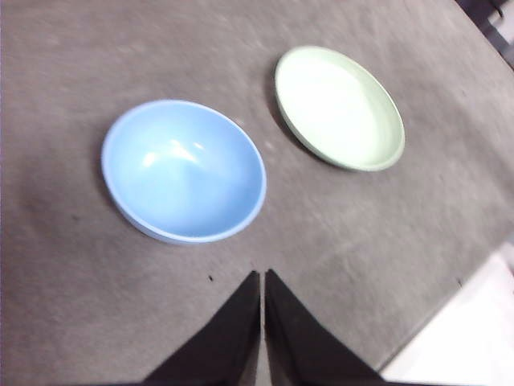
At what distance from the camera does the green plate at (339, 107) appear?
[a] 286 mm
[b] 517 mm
[b] 517 mm
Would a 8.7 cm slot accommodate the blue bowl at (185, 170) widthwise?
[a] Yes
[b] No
[b] No
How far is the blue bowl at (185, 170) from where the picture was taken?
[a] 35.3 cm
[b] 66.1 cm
[a] 35.3 cm
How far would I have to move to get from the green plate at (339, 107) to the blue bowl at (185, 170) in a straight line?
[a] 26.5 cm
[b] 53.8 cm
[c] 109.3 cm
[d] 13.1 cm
[a] 26.5 cm
